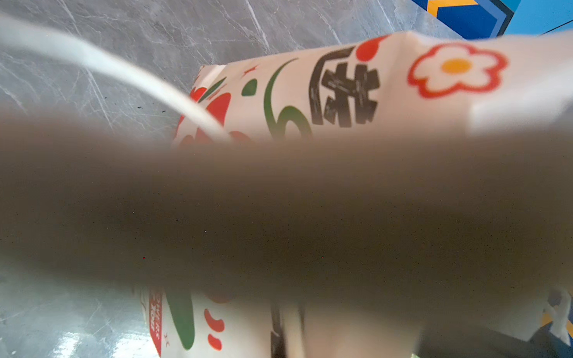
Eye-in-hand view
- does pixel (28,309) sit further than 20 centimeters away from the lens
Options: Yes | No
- Yes
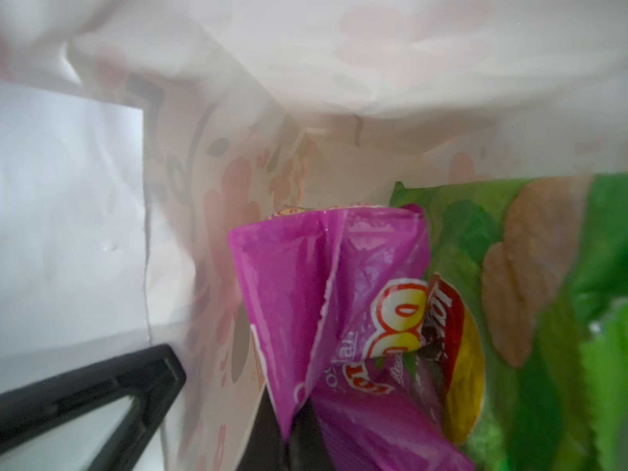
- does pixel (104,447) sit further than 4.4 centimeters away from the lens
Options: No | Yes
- Yes
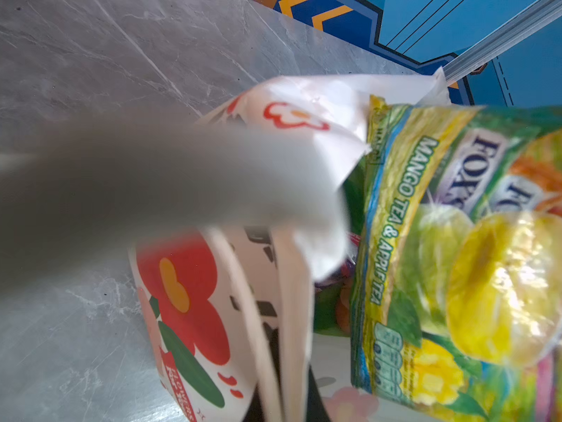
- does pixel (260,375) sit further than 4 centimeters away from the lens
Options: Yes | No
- Yes
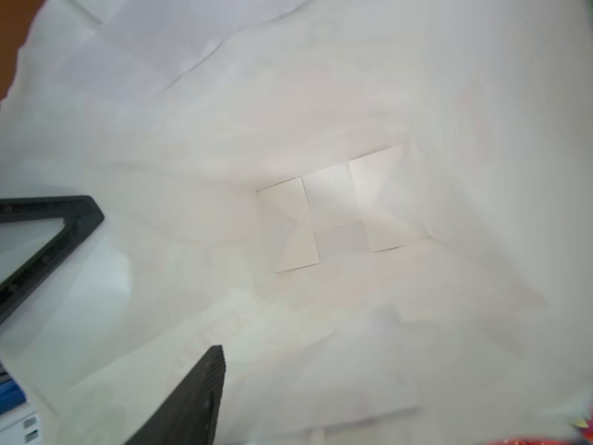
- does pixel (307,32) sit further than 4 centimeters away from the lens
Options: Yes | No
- Yes
